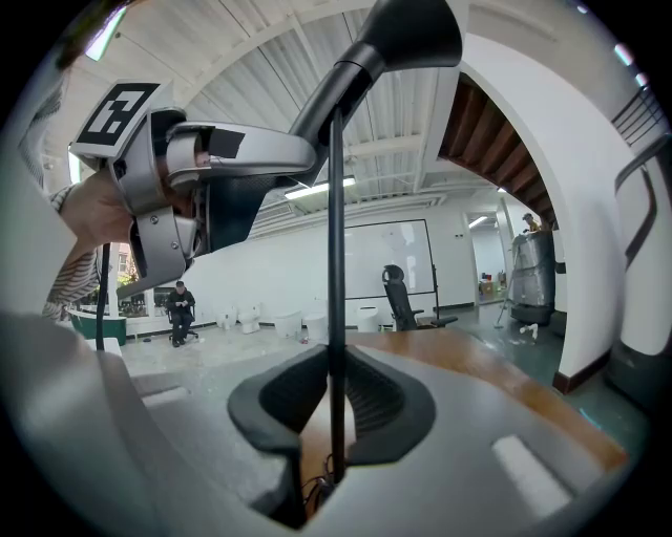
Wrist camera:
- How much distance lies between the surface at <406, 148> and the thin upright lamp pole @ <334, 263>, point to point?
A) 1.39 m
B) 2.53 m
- B
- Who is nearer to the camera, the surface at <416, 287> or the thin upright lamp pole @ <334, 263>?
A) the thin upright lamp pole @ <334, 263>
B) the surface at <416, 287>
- A
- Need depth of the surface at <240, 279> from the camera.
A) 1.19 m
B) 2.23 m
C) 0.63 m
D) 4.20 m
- D
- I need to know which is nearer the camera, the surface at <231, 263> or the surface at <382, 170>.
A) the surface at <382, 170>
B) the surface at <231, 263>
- A
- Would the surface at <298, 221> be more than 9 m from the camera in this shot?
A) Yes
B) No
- B
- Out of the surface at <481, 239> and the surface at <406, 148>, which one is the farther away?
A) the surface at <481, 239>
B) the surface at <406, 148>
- A
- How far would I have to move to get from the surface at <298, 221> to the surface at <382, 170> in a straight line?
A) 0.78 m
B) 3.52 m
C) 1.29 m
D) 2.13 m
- D
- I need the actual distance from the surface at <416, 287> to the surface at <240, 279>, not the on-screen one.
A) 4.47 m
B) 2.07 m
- A
